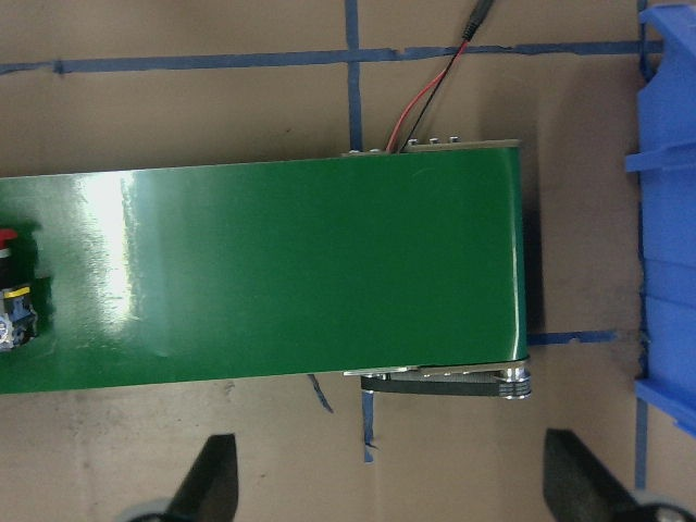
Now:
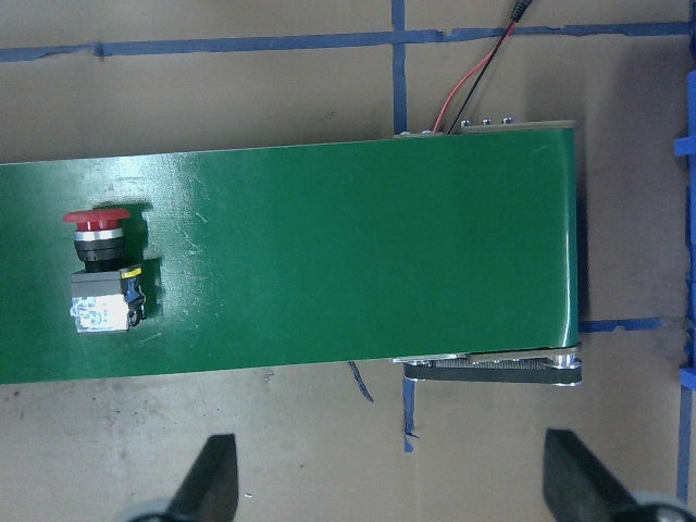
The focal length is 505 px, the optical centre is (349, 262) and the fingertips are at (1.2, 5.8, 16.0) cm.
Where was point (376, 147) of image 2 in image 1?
[323, 165]
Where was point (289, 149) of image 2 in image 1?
[236, 168]
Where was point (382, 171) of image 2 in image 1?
[329, 189]
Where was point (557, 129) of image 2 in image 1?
[502, 148]
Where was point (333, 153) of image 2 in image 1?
[278, 172]
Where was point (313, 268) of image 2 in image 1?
[260, 283]
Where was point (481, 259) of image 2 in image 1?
[429, 274]
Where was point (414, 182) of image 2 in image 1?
[361, 200]
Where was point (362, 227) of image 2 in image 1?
[309, 244]
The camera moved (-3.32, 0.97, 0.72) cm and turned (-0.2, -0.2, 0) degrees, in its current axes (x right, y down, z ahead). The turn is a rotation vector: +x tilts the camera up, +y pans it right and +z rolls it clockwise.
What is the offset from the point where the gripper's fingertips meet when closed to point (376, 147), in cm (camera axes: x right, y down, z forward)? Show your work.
Same point in image 1: (323, 165)
Lens distortion: small
With the camera's turn undone = (323, 165) rotated by (0.2, 0.2, 0) degrees = (325, 163)
Parallax in x = 325 - 376 = -51 px
Pixels from centre = 325 - 349 = -24 px
Depth = (focal length * move right - pixels from centre * move ahead) / parallax = (505 * (-3.32) - (-24) * 0.72) / (-51) = (-1676.6 - (-17.28)) / (-51) = -1659.32 / (-51) = 32.5 cm
Right of the camera = (x - centre x) * depth / focal length = (376 - 349) * 32.5 / 505 = 1.7 cm
Down from the camera = (y - centre y) * depth / focal length = (147 - 262) * 32.5 / 505 = -7.4 cm
From the fingertips = (right, down, depth) - fingertips = (1.7, -7.4, 32.5) - (1.2, 5.8, 16.0) = (0.5, -13.2, 16.5) cm
Is that point where the fingertips would close? no
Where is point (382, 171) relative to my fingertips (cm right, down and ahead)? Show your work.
Same point in image 1: (329, 189)
Lens distortion: small
With the camera's turn undone = (329, 189) rotated by (0.2, 0.2, 0) degrees = (331, 187)
Parallax in x = 331 - 382 = -51 px
Pixels from centre = 331 - 349 = -18 px
Depth = (focal length * move right - pixels from centre * move ahead) / parallax = (505 * (-3.32) - (-18) * 0.72) / (-51) = (-1676.6 - (-12.96)) / (-51) = -1663.64 / (-51) = 32.6 cm
Right of the camera = (x - centre x) * depth / focal length = (382 - 349) * 32.6 / 505 = 2.1 cm
Down from the camera = (y - centre y) * depth / focal length = (171 - 262) * 32.6 / 505 = -5.9 cm
From the fingertips = (right, down, depth) - fingertips = (2.1, -5.9, 32.6) - (1.2, 5.8, 16.0) = (0.9, -11.7, 16.6) cm
Is that point where the fingertips would close? no
